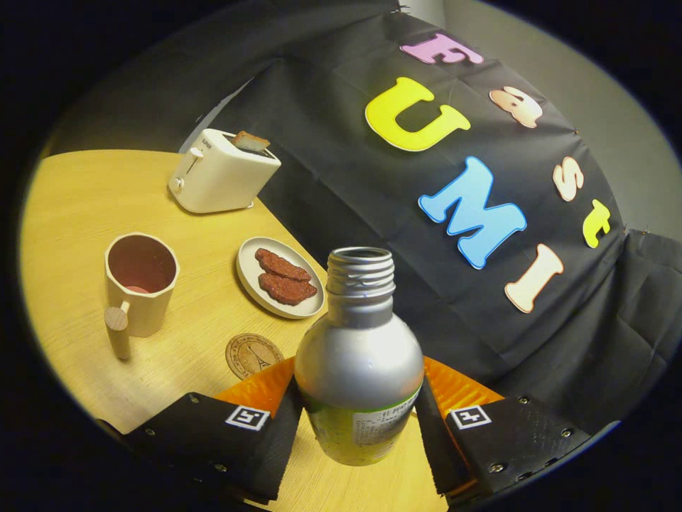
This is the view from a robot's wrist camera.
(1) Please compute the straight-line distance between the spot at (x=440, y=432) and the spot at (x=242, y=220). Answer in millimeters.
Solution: 617
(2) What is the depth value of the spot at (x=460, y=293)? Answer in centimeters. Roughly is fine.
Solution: 67
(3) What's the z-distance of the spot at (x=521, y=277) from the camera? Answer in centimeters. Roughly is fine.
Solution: 62
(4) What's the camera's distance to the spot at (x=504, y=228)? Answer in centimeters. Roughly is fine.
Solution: 61
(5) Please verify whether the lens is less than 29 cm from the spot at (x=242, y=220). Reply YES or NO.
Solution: NO
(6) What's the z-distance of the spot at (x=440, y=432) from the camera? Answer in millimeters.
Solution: 58
